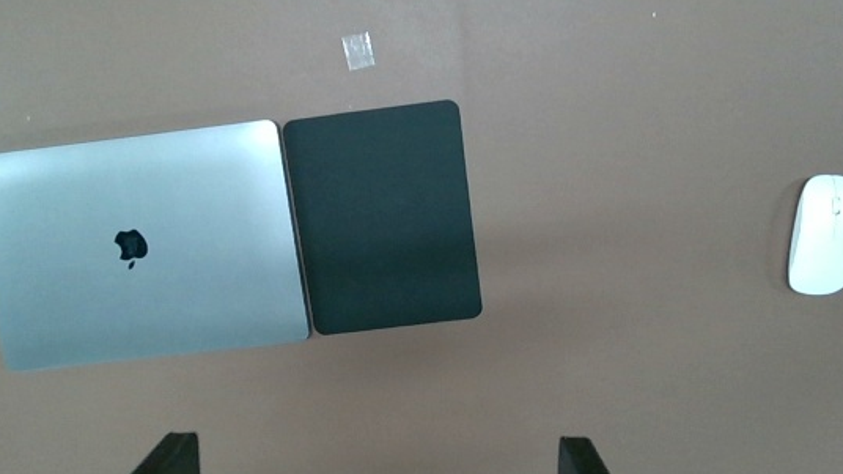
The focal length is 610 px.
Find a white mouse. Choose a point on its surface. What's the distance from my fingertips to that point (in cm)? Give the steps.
Where the fingertips would meet: at (380, 450), depth ≈ 16.4 cm
White mouse: at (828, 235), depth ≈ 55.3 cm
Forward = object depth - fingertip depth = 55.3 - 16.4 = 38.9 cm
Right of the fingertips ≈ 38.5 cm
Down from the fingertips ≈ -4.8 cm
Distance = √(forward² + right² + down²) = √(38.9² + 38.5² + (-4.8)²) = 54.9 cm
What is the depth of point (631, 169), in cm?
56.3
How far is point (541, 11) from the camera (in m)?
0.54
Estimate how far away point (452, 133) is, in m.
0.56
